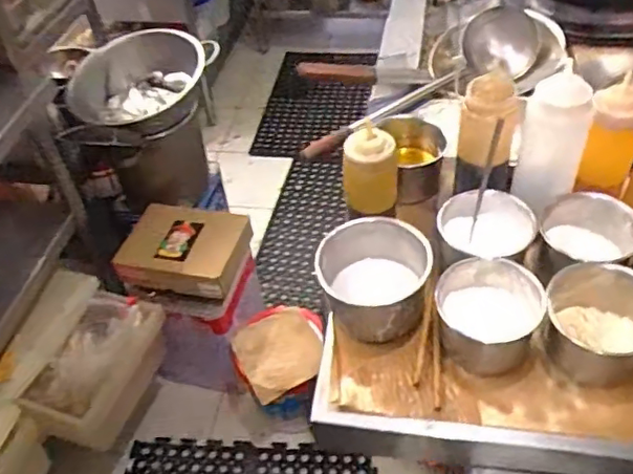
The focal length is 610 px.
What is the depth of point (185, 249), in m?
1.407
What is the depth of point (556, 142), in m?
0.747
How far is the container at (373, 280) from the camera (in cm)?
78.1
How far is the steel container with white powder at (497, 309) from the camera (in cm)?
73.1
